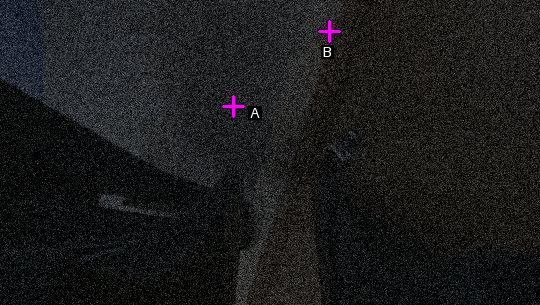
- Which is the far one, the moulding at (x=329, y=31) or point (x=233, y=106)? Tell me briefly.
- Point (x=233, y=106) is further.
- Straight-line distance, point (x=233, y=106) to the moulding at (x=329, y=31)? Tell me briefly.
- The distance is about 89 mm.
